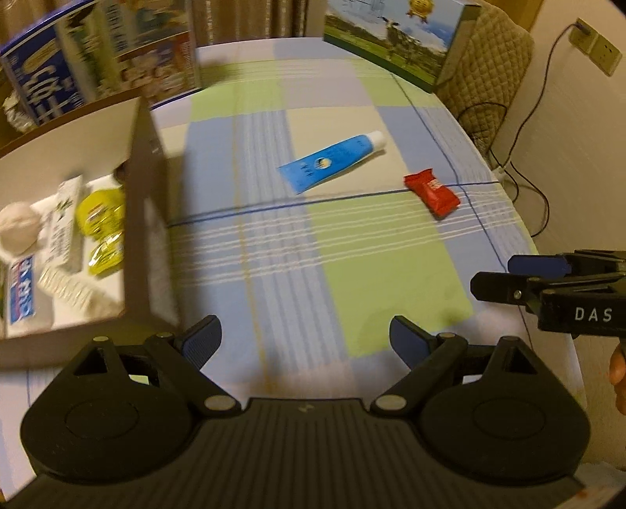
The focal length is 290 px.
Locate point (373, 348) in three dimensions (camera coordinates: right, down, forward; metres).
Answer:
(0.063, 0.094, 0.257)

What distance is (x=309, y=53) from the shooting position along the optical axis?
502 millimetres

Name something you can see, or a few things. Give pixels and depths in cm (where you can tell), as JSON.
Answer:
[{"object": "red wrapper", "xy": [432, 192], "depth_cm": 32.8}, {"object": "checked tablecloth", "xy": [352, 274], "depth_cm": 29.2}, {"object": "blue-lettered pack", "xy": [22, 296]}, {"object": "blue tube", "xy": [333, 163], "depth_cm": 34.7}, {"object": "brown box", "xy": [149, 219], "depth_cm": 22.2}, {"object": "long white carton", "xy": [63, 227], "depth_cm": 25.4}]

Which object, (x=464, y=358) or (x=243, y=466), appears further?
(x=464, y=358)

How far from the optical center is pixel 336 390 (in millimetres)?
237

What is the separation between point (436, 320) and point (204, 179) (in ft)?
1.008

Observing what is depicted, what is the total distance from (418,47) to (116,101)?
1.613ft

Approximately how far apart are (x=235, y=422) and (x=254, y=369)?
0.664ft

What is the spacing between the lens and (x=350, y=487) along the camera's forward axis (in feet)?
0.120

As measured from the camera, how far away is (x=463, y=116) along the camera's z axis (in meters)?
0.731

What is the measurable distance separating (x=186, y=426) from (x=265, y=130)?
1.268ft

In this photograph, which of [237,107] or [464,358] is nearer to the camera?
[464,358]

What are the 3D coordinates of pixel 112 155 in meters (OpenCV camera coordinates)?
(-0.246, -0.117, 0.298)

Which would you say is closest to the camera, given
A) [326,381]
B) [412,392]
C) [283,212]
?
[412,392]

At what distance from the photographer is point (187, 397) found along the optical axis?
0.198 feet

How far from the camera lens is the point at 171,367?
73 mm

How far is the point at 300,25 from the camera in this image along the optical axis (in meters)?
1.148

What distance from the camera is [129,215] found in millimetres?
176
